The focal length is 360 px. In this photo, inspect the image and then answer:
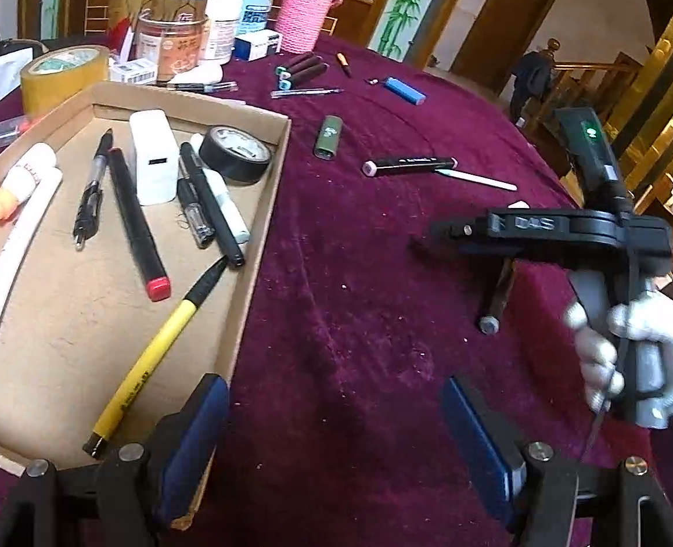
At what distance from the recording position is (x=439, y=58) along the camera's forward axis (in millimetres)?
4082

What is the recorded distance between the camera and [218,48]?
1.284 ft

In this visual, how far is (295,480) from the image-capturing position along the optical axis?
0.492 feet

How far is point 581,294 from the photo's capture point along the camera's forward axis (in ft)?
0.640

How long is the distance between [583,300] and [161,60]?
457 mm

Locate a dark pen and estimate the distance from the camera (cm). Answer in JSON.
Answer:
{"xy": [498, 298], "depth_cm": 26.7}

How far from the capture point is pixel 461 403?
0.095m

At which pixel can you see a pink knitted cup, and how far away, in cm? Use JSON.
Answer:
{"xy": [305, 12], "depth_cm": 46.8}

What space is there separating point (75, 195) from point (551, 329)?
1.359 feet

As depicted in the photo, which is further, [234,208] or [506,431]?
[234,208]

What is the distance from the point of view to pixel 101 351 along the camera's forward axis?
14.8 centimetres

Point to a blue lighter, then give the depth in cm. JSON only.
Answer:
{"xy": [404, 90], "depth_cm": 53.9}

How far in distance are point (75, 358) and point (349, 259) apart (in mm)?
190

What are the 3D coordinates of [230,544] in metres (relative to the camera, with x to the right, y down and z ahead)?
(-0.047, 0.119, 0.119)

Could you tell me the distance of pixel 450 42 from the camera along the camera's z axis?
153.58 inches

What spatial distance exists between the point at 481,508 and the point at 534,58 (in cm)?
352.5

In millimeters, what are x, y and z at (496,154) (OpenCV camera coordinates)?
(266, -199, 530)

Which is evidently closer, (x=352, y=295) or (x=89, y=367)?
(x=89, y=367)

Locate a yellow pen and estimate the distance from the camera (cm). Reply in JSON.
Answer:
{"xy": [153, 349], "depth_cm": 15.1}

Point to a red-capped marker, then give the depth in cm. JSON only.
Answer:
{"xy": [137, 225], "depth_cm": 18.9}

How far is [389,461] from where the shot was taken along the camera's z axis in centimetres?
17.1

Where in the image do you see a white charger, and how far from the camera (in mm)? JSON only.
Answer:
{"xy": [153, 165], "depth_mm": 199}

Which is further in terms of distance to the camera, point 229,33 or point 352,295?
point 229,33
